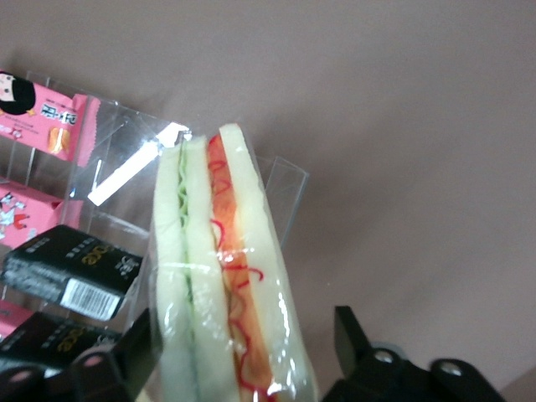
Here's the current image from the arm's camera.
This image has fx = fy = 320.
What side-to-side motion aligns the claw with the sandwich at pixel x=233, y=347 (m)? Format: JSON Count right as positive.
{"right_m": -0.004}

